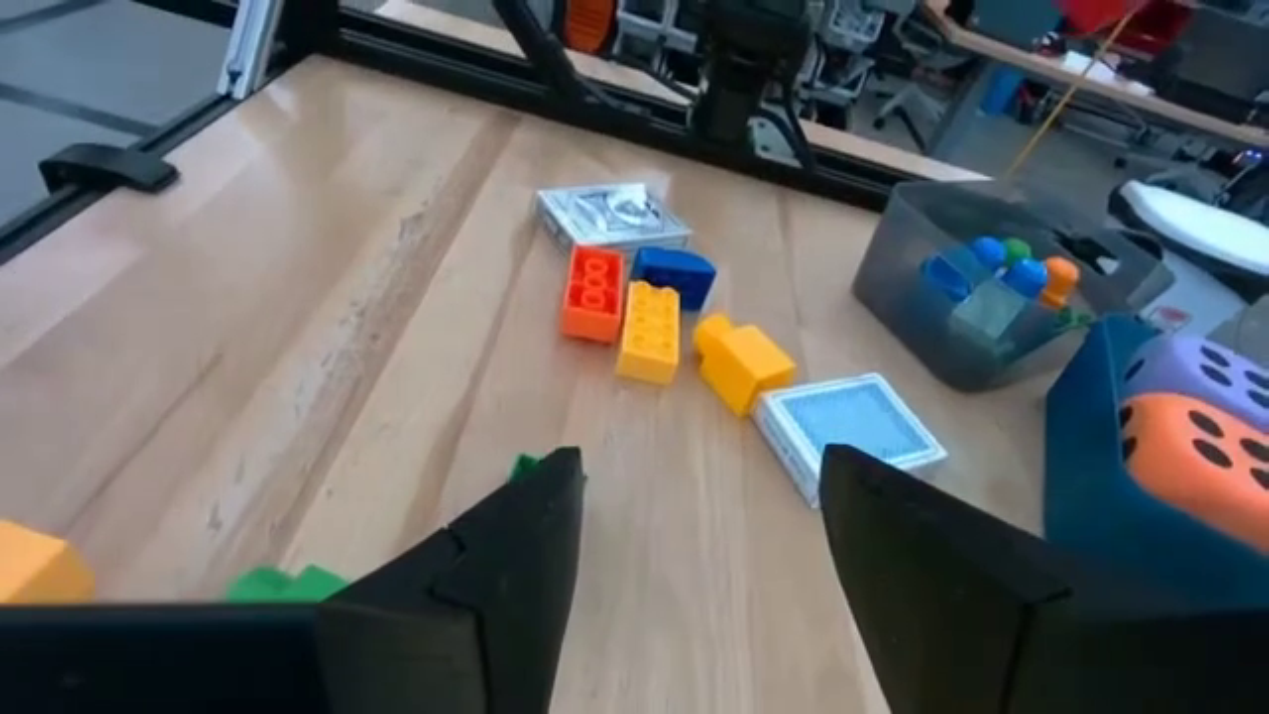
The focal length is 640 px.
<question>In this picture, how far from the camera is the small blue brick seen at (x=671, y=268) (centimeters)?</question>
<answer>That's 39.2 cm.</answer>
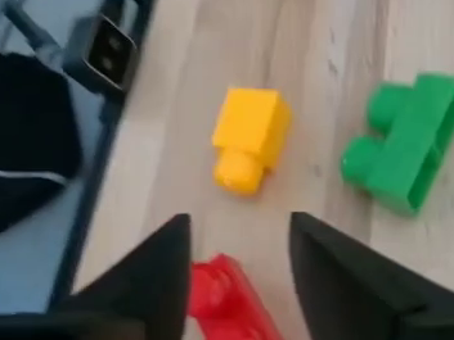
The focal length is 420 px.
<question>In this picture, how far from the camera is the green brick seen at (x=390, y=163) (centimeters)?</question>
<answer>That's 18.9 cm.</answer>
